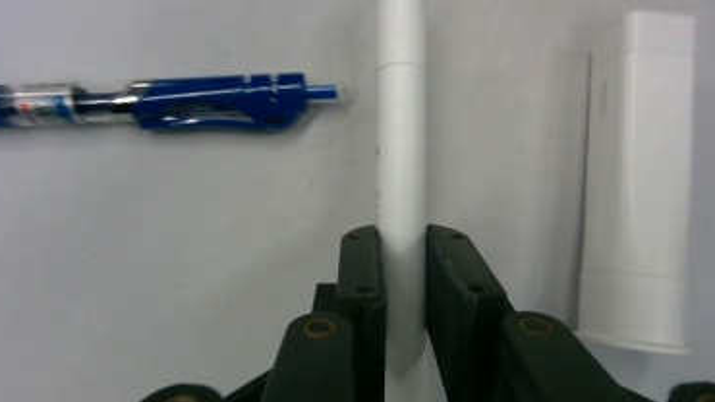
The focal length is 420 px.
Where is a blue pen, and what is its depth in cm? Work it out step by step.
Position in the image: (257, 101)
Edges: (149, 80), (149, 128)
Span in the image = 128 - 80 = 48 px
Real span ≈ 1.4 cm
Distance = focal length × real span / span in the image = 420 × 1.4 / 48 = 12.2 cm
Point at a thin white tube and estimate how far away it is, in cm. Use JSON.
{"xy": [402, 37], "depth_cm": 9.2}
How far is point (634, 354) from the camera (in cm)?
12.8
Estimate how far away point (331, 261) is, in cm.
12.9
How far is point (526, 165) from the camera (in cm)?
13.3
